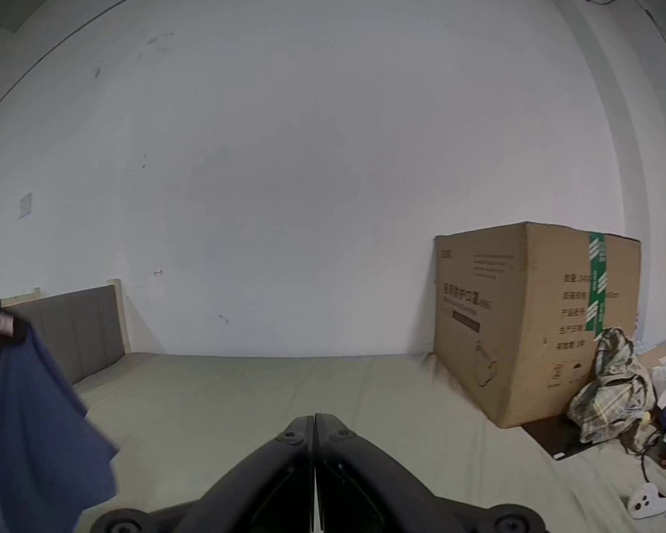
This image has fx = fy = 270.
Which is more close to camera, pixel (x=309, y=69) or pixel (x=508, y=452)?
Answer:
pixel (x=508, y=452)
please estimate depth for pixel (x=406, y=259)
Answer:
1115 mm
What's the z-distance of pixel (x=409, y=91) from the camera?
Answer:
1077 mm
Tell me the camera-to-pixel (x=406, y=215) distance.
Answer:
1107 mm
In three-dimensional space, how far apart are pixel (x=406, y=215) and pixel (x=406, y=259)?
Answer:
184 mm
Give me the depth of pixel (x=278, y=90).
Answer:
1092 mm
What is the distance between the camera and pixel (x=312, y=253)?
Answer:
1120 mm
